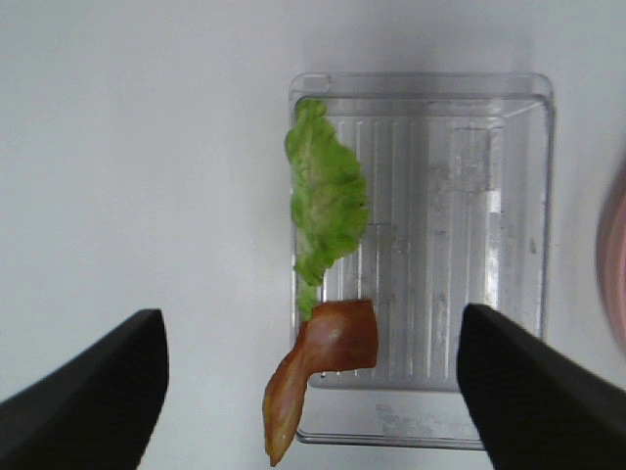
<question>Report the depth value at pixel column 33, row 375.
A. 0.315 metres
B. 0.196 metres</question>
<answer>A</answer>
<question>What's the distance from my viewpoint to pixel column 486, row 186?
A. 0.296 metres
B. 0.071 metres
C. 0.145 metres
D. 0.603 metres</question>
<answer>A</answer>
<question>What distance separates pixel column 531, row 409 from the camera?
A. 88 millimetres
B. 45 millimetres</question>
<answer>A</answer>
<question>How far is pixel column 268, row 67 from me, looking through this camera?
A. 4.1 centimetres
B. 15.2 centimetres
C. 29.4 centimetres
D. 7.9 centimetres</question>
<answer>C</answer>
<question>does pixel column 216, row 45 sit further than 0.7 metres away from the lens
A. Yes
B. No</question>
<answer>B</answer>
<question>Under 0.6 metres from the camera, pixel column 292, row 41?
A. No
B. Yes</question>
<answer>B</answer>
